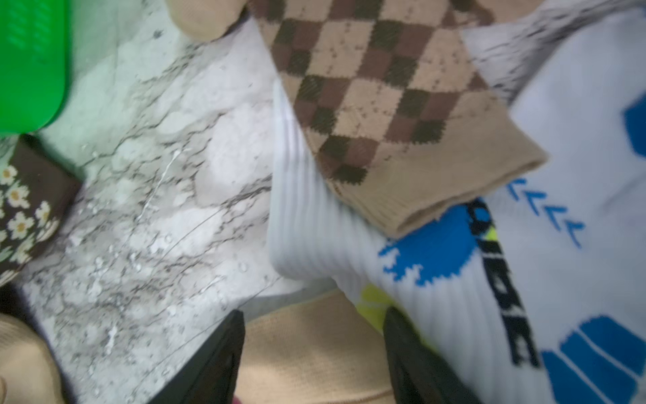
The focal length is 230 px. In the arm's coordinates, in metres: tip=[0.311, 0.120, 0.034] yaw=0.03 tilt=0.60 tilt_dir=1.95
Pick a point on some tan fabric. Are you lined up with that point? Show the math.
Tan fabric: pixel (301, 362)
Going straight down, the gripper lands at: (324, 307)
Gap right in the picture ≈ -0.012 m
Gap up in the picture ≈ -0.027 m
Picture right, in the arm's axes = (cos(yaw), sin(yaw)) = (cos(0.03), sin(0.03)) = (1.000, 0.030)
Picture up, in the arm's axes = (-sin(yaw), cos(yaw)) = (-0.030, 1.000)
Move = gap right × picture right + gap up × picture up = -0.012 × (1.000, 0.030) + (-0.027) × (-0.030, 1.000) = (-0.011, -0.027) m
New position = tip + move = (0.311, 0.120) + (-0.011, -0.027) = (0.300, 0.093) m
Length of the move = √((-0.011)² + (-0.027)²) = 0.029 m
Lined up (within 0.02 m)? 0.029 ≥ 0.02, so no
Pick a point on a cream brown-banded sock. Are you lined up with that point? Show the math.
Cream brown-banded sock: pixel (416, 142)
Going straight down, the gripper lands at: (324, 307)
Gap right in the picture ≈ 0.042 m
Gap up in the picture ≈ 0.073 m
Picture right, in the arm's axes = (cos(yaw), sin(yaw)) = (cos(0.03), sin(0.03)) = (1.000, 0.030)
Picture up, in the arm's axes = (-sin(yaw), cos(yaw)) = (-0.030, 1.000)
Move = gap right × picture right + gap up × picture up = 0.042 × (1.000, 0.030) + 0.073 × (-0.030, 1.000) = (0.040, 0.074) m
New position = tip + move = (0.311, 0.120) + (0.040, 0.074) = (0.351, 0.194) m
Length of the move = √(0.040² + 0.074²) = 0.084 m
Lined up (within 0.02 m)? 0.084 ≥ 0.02, so no
